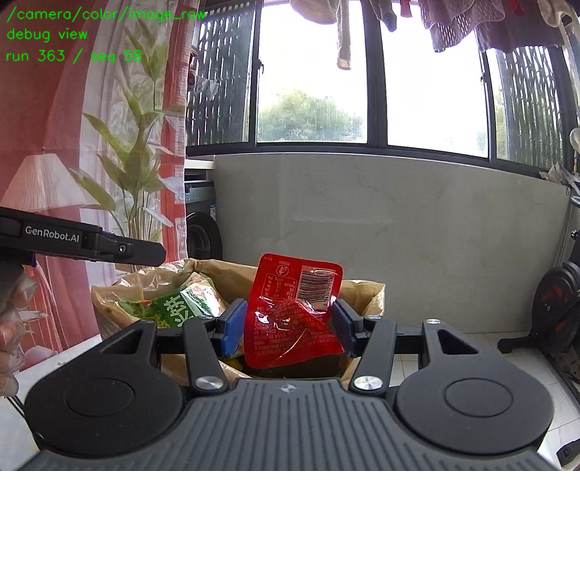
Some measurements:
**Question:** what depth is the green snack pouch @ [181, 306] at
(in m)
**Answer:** 0.29

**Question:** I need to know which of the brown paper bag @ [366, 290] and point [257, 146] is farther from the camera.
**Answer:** point [257, 146]

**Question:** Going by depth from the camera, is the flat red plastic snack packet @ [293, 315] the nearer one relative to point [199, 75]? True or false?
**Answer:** true

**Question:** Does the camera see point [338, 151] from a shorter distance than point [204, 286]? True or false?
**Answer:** false

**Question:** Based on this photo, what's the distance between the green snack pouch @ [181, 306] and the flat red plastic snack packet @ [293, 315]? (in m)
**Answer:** 0.21

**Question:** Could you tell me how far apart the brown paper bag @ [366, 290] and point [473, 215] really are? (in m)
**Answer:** 1.28

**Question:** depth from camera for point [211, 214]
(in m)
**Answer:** 1.45

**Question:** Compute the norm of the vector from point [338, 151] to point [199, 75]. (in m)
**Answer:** 1.10

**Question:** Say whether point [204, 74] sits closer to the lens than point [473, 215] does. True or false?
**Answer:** false

